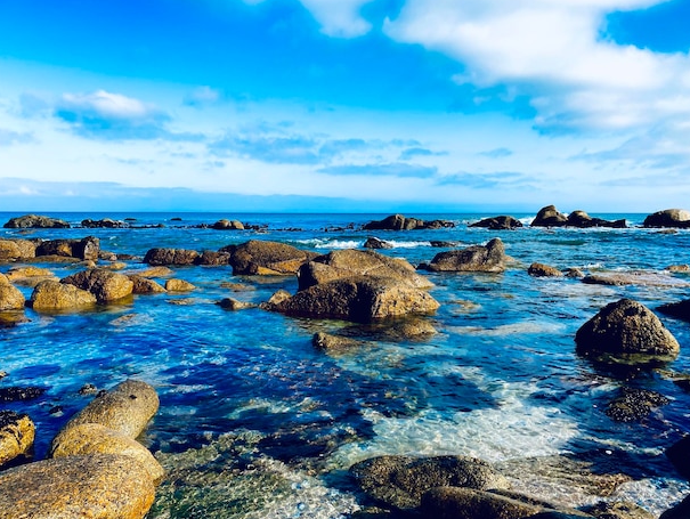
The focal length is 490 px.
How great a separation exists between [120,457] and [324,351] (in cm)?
626

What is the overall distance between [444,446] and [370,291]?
338 inches

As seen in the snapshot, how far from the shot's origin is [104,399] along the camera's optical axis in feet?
25.1

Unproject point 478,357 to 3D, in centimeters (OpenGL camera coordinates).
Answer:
(312, -230, -1134)

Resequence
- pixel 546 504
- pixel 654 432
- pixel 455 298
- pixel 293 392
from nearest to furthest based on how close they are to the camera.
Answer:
1. pixel 546 504
2. pixel 654 432
3. pixel 293 392
4. pixel 455 298

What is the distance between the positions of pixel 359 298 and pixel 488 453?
8923mm

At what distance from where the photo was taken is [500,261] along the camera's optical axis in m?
27.2

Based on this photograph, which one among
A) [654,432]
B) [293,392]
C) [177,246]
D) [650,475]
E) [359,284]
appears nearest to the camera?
[650,475]

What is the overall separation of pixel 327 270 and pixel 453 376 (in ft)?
31.3

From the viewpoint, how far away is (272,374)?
33.2ft

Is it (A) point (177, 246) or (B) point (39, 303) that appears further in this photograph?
(A) point (177, 246)

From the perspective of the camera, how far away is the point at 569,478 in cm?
621

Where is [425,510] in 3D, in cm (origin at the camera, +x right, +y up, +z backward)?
(90, -279, -539)

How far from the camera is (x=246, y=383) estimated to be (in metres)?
9.59

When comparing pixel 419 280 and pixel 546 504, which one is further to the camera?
pixel 419 280

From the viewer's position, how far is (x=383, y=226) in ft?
240

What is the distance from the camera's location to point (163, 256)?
105 ft

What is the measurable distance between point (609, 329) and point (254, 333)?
9.16 metres

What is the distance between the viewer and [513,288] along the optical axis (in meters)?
21.5

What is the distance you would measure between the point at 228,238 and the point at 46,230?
32.4 m

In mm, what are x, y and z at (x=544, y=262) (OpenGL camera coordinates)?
(13156, -238, -32015)

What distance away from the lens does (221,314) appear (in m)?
16.2

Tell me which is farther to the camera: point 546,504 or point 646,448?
point 646,448
